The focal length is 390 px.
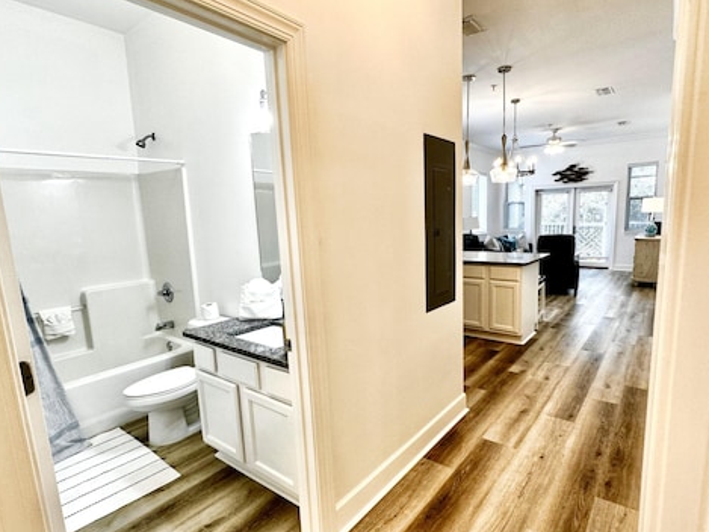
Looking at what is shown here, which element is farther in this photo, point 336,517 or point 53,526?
point 336,517

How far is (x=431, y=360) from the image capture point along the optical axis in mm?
2352

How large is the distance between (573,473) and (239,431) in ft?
6.03

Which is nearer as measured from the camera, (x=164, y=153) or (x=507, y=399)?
(x=507, y=399)

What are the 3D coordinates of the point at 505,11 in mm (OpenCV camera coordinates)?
(1174, -1943, 2970)

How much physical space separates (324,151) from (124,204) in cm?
272

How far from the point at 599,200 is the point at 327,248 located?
917 centimetres

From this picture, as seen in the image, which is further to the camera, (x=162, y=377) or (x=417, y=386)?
(x=162, y=377)

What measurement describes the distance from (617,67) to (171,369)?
5.26 m

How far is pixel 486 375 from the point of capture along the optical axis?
334cm

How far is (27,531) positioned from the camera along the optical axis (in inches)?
38.3

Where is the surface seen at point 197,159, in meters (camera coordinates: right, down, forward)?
(-1.17, -0.80, 3.17)

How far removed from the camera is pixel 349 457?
1.80 metres

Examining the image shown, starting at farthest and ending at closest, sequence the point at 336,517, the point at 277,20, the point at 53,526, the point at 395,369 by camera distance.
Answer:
1. the point at 395,369
2. the point at 336,517
3. the point at 277,20
4. the point at 53,526

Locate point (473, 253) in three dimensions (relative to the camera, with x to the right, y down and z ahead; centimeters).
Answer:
(158, -16, 500)

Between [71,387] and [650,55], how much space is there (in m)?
5.77

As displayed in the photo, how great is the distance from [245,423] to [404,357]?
91 cm

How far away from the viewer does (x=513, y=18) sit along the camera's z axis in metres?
3.08

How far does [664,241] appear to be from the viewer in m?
0.44

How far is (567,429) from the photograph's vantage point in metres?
2.41

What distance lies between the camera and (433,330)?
2358 millimetres

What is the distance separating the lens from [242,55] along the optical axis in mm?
2743

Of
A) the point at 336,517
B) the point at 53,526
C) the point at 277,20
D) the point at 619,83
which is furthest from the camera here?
the point at 619,83
